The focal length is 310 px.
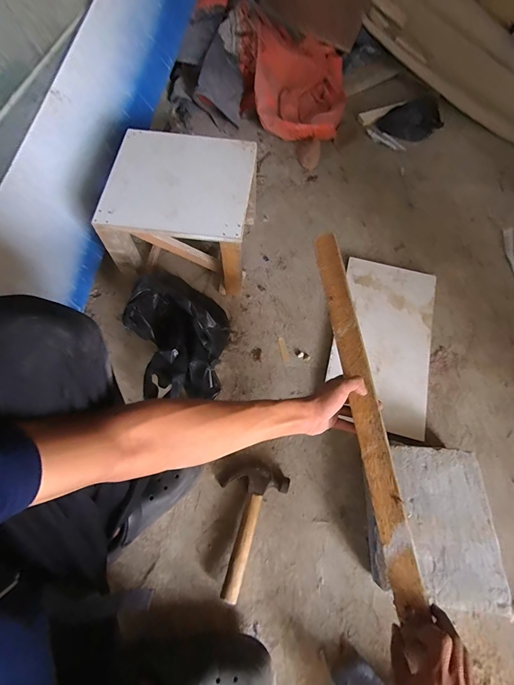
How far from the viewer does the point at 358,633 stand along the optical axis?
0.535m

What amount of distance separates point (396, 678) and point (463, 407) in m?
0.497

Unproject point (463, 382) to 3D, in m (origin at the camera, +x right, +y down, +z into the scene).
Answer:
(0.472, 0.091, 0.715)

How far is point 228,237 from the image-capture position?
0.598 meters

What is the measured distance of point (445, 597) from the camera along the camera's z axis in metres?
0.499

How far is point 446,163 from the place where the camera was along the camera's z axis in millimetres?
999

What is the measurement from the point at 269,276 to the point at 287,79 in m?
0.734

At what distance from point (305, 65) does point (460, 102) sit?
0.566 meters

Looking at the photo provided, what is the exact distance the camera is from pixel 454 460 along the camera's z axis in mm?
580

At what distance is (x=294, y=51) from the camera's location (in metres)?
1.037

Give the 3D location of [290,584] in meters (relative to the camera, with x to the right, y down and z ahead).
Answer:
(0.059, 0.434, 0.561)

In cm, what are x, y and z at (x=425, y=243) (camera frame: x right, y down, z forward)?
(46.7, -27.5, 86.7)

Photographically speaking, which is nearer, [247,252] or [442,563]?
[442,563]

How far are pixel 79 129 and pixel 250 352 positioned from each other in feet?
2.276

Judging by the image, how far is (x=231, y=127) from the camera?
1060 millimetres

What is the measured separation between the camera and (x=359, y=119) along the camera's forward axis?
1.046 m

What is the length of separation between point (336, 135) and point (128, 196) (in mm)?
748

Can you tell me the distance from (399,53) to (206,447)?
149.4 cm

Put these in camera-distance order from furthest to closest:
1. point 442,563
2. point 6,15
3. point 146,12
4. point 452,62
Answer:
1. point 452,62
2. point 146,12
3. point 6,15
4. point 442,563

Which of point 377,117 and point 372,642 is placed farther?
point 377,117

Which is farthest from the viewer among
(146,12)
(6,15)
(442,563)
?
(146,12)

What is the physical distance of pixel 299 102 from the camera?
100.4cm
